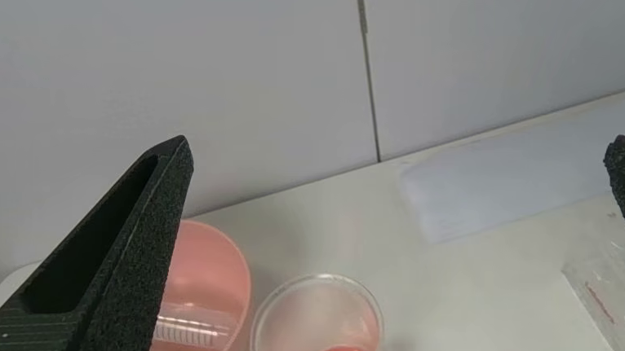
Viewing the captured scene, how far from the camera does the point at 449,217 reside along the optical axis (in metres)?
0.474

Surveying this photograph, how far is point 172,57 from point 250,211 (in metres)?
0.179

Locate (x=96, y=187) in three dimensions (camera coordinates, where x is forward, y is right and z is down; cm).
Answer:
(48.2, -18.9, 1.1)

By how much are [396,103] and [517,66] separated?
123 mm

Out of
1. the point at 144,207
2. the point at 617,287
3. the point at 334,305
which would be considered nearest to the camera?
the point at 144,207

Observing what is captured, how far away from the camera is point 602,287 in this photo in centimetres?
40.0

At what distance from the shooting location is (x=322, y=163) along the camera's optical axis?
527 mm

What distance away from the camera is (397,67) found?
0.463m

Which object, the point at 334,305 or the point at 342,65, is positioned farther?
the point at 342,65

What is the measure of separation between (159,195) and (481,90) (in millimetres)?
453

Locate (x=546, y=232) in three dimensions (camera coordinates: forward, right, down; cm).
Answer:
(44.9, 20.7, 5.0)

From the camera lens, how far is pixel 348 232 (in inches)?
19.26

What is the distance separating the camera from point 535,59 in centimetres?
48.7

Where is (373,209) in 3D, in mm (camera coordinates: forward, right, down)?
(501, 59, 33)

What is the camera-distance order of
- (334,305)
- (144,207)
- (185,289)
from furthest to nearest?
(185,289)
(334,305)
(144,207)

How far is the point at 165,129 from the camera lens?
0.454m

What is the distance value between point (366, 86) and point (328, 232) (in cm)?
13.9

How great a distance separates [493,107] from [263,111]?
23.5cm

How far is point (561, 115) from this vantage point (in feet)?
1.754

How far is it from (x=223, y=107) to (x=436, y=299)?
0.239 meters

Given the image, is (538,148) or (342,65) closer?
(342,65)

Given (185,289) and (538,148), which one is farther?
(538,148)

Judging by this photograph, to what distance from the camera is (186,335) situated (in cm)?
44.1
